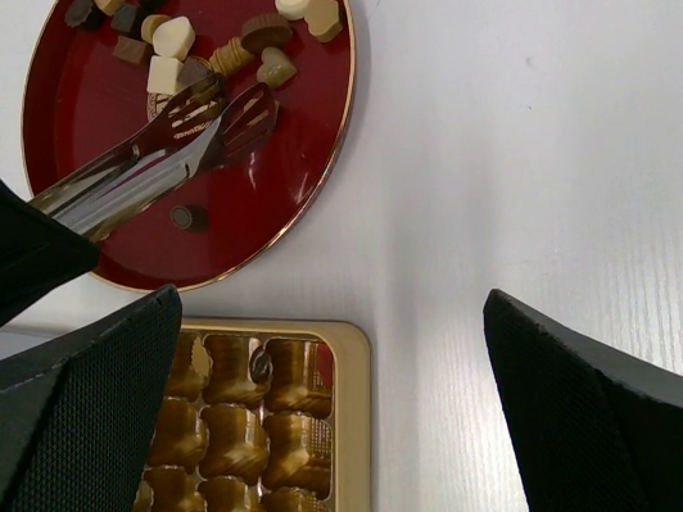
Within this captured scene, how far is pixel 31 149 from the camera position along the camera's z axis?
16.50 inches

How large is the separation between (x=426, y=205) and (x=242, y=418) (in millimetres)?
176

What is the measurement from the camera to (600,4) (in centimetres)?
28.6

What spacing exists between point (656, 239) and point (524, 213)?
69 mm

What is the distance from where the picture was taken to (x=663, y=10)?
274 millimetres

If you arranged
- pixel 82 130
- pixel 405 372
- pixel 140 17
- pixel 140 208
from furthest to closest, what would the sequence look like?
pixel 82 130 > pixel 140 17 > pixel 405 372 > pixel 140 208

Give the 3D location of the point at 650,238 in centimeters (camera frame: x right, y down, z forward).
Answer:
(16.7, -1.0, 27.1)

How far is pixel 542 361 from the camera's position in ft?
0.349

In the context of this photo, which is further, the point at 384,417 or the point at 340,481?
the point at 384,417

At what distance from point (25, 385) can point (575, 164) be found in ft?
0.943

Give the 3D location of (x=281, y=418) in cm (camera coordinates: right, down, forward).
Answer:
(-3.5, 9.7, 30.1)

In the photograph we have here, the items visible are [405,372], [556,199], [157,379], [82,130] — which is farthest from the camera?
[82,130]

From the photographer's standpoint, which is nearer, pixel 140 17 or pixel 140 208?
pixel 140 208

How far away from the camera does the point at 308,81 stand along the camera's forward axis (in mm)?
346

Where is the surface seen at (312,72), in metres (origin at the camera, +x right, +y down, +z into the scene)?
(-0.020, -0.128, 0.346)

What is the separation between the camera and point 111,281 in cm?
37.2

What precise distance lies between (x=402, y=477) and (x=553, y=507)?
228 mm

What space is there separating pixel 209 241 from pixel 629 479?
0.329 meters

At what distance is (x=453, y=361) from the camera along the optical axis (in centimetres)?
30.5

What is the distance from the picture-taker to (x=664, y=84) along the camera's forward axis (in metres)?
0.272

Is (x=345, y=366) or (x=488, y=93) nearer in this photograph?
(x=345, y=366)

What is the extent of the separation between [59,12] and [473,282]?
1.327ft

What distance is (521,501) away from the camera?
0.288 metres
